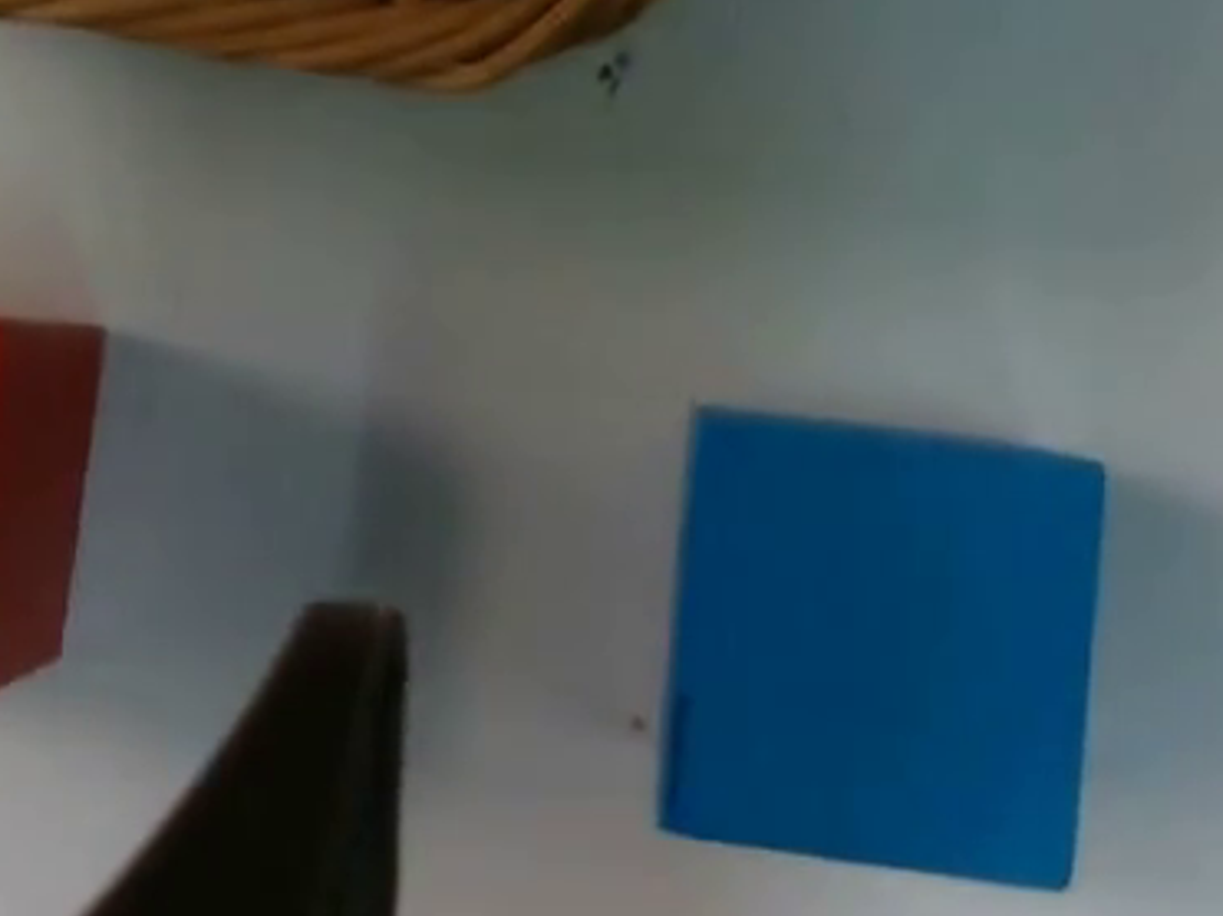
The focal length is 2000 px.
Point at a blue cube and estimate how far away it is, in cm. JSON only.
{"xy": [881, 644], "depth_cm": 23.6}
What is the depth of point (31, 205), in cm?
29.9
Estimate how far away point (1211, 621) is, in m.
0.28
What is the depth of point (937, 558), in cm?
23.6
